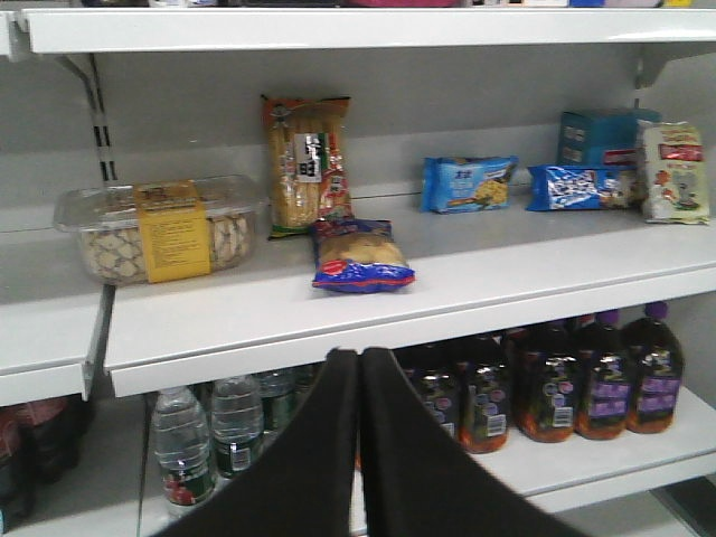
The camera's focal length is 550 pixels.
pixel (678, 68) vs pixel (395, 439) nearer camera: pixel (395, 439)
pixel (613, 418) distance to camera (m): 0.82
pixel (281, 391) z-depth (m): 0.71
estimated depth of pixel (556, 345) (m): 0.81
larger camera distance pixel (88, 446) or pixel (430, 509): pixel (88, 446)
